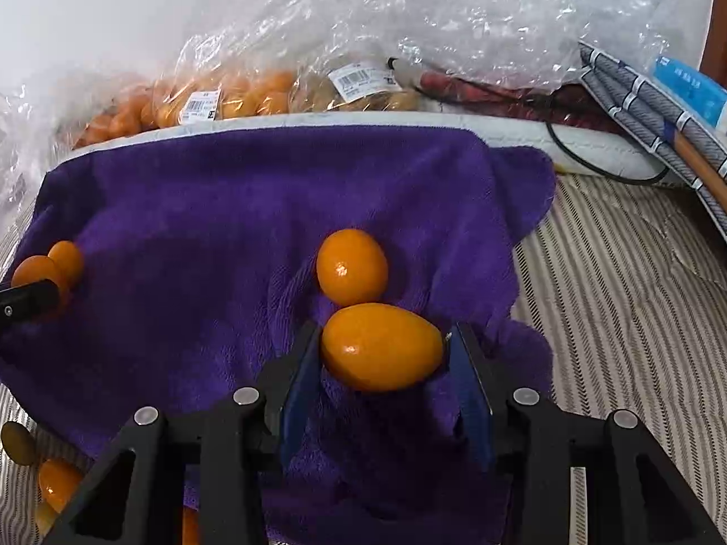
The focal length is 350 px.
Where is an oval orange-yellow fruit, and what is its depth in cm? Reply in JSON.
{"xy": [374, 346], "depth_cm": 10.5}
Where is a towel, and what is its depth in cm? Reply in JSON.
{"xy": [197, 235], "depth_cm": 19.2}
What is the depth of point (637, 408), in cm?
11.6
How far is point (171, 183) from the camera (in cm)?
22.6
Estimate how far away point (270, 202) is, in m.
0.21
